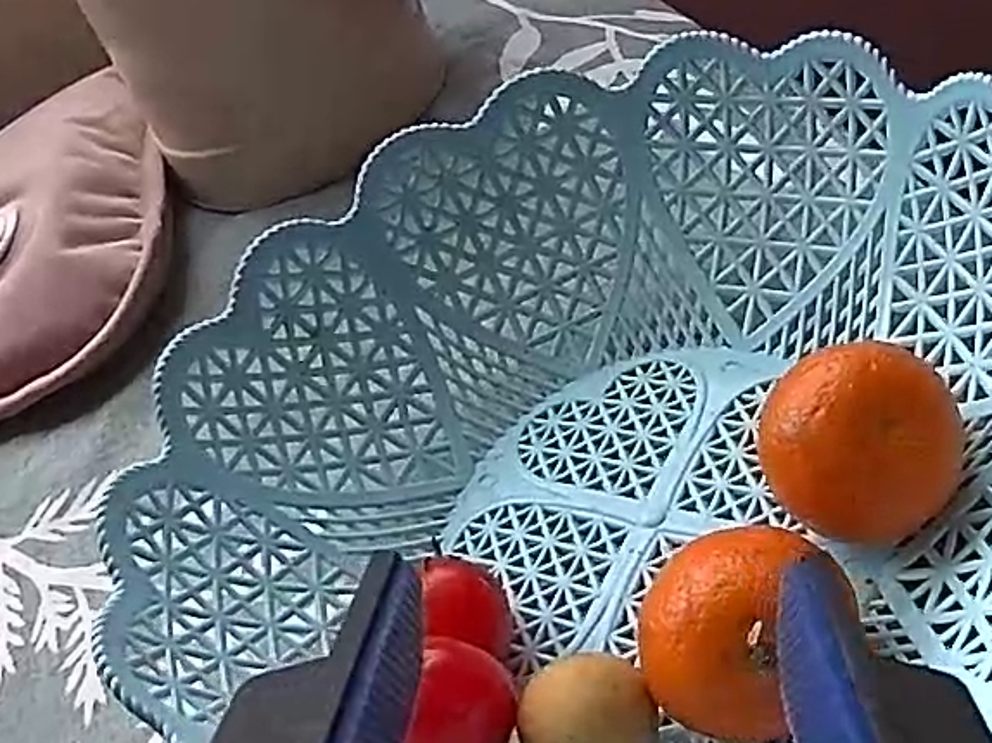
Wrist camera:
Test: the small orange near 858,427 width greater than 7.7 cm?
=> nope
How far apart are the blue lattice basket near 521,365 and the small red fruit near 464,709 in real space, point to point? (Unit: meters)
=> approx. 0.113 m
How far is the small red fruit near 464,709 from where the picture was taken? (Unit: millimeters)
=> approx. 180 mm
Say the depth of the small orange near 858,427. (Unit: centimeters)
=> approx. 19.2 cm
